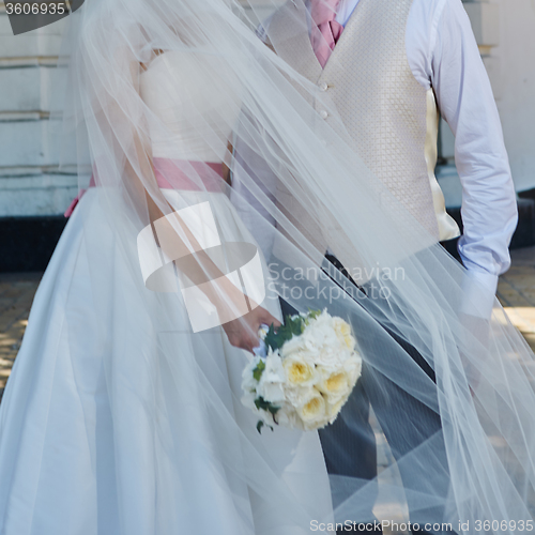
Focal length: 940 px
Range to the shirt cuff at column 478, row 293?
(A) 1.61 meters
(B) 0.77 meters
(C) 3.38 meters
A
The shirt cuff at column 478, row 293 less wide than 0.2 meters?
(A) No
(B) Yes
B
Planning a pinch grasp on the pink sash around waist at column 173, row 178: how wide is it?
(A) 0.08 meters
(B) 0.05 meters
B
